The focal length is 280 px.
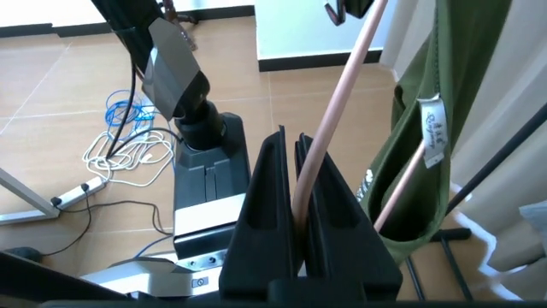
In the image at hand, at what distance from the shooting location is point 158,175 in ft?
4.732

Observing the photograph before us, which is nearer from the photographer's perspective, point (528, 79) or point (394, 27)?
point (528, 79)

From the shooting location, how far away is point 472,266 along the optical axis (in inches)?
42.71

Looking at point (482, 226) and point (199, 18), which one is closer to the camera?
point (482, 226)

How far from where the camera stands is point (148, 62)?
391 mm

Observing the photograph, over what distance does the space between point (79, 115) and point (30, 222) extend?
758 millimetres

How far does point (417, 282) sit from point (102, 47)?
9.113 feet

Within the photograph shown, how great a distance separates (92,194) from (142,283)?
1.242 meters

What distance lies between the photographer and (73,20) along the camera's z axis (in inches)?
96.15

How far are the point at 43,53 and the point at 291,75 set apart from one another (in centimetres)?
223.9

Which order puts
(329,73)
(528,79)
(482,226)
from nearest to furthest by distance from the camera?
(528,79), (482,226), (329,73)

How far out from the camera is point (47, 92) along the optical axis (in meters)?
2.017

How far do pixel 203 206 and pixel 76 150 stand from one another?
4.944 ft

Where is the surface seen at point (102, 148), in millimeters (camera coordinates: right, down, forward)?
(-983, -43, 1589)

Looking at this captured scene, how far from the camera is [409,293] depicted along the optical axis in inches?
40.97

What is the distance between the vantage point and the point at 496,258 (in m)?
1.038

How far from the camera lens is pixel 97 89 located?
196.8 centimetres

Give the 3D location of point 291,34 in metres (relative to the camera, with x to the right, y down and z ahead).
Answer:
(0.132, -0.812, 1.851)

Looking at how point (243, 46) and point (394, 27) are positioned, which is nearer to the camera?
point (394, 27)

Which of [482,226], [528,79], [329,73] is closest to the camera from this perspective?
[528,79]

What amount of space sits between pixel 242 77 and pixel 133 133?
82.3cm

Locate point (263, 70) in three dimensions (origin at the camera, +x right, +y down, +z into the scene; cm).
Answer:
(-6.2, -61.9, 201.3)

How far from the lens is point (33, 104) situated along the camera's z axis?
6.377 ft
